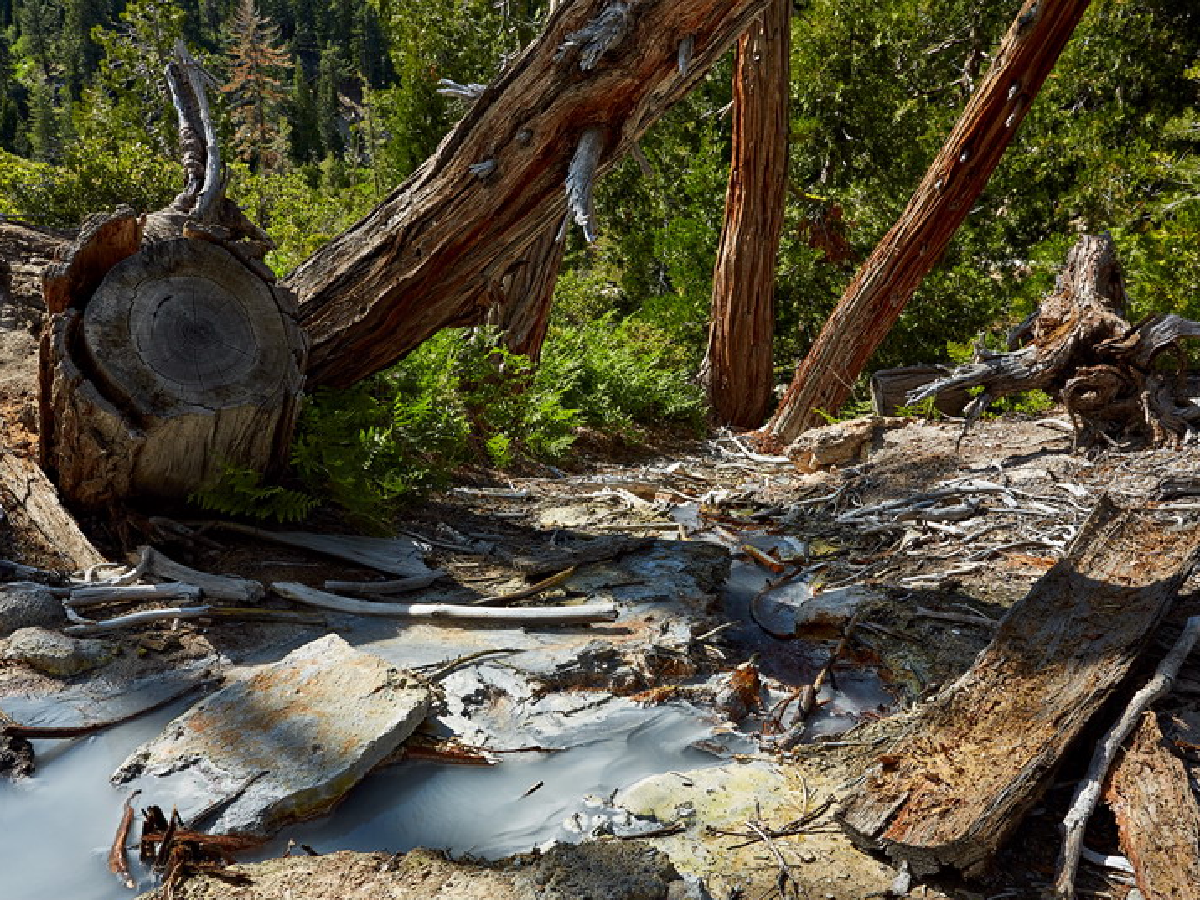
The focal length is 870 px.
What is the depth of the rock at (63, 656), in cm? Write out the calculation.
Edges: (7, 638), (108, 662)
True size ≈ 34.6 cm
Size in pixels = sqrt((108 - 7)^2 + (662 - 638)^2) = 104 px
Depth = focal length * true size / size in pixels = 870 * 34.6 / 104 = 289.4 cm
